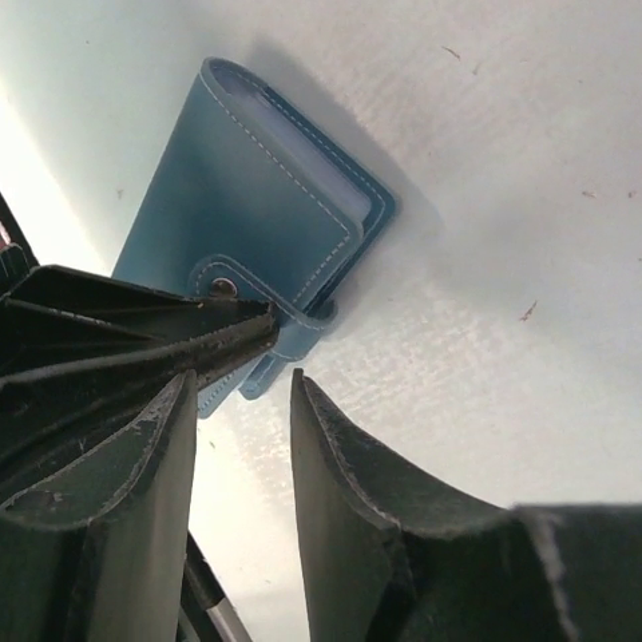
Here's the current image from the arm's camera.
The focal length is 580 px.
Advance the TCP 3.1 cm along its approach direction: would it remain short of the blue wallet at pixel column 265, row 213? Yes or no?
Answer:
Yes
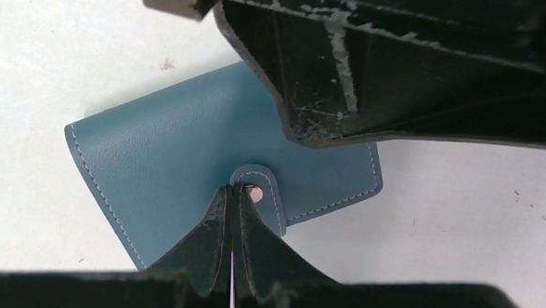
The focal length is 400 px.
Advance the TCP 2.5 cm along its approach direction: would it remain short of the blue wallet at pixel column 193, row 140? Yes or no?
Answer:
No
